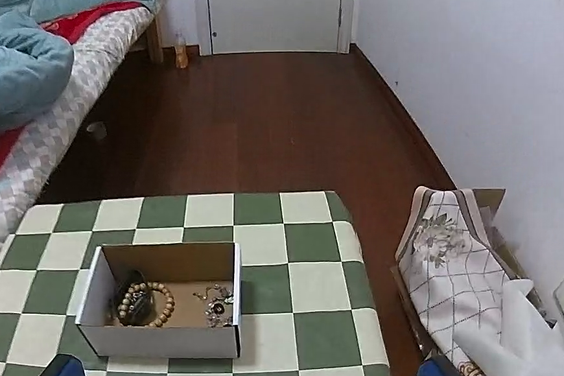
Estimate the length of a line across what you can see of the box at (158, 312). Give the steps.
True size ≈ 14.1 cm
Edges: (158, 358), (159, 244)
Size in pixels = √((159 - 158)² + (358 - 244)²) = 114 px
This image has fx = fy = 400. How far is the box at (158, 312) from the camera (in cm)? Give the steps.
Depth = focal length · true size / size in pixels = 400 · 14.1 / 114 = 49.5 cm
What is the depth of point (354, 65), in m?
2.17
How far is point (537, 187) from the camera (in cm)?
79.0
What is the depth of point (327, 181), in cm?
139.4
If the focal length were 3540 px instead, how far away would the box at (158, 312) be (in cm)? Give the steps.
Depth = focal length · true size / size in pixels = 3540 · 14.1 / 114 = 437.8 cm
